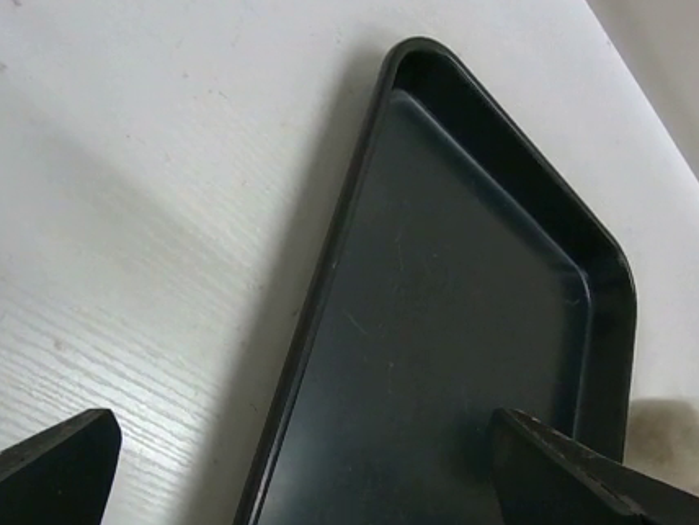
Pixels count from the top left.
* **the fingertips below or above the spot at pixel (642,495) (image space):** above
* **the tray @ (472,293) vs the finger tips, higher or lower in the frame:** higher
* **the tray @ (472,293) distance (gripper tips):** 208mm
